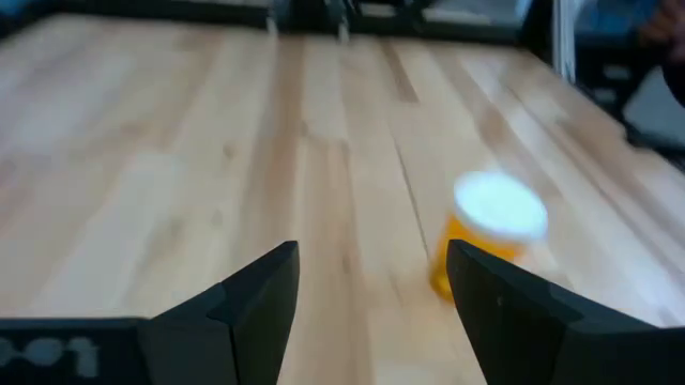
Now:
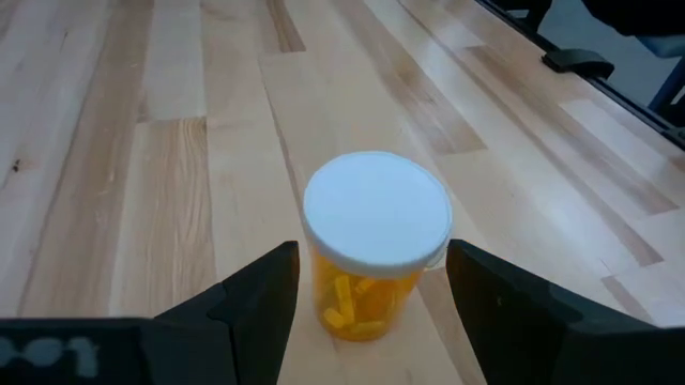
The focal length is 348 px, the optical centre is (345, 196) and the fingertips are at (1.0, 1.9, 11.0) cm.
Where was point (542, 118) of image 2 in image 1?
[618, 184]
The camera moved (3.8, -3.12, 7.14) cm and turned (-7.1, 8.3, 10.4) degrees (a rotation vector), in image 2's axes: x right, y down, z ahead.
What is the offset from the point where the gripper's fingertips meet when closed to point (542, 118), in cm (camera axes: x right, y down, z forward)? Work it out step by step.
In image 1: (618, 184)
Lens distortion: small
With the camera's turn undone = (618, 184) rotated by (7.1, -8.3, -10.4) degrees = (539, 102)
Shift in y = 102 - 118 = -16 px
Pixels from centre = 102 - 196 = -94 px
Depth = (focal length * move down - pixels from centre * move ahead) / shift = (348 * (-3.12) - (-94) * 7.14) / (-16) = (-1085.76 - (-671.16)) / (-16) = -414.6 / (-16) = 25.9 cm
Right of the camera ~ 14.8 cm
Down from the camera ~ -5.9 cm
From the fingertips = (right, down, depth) - fingertips = (14.8, -5.9, 25.9) - (1.0, 1.9, 11.0) = (13.8, -7.8, 14.9) cm
Between the fingers? no
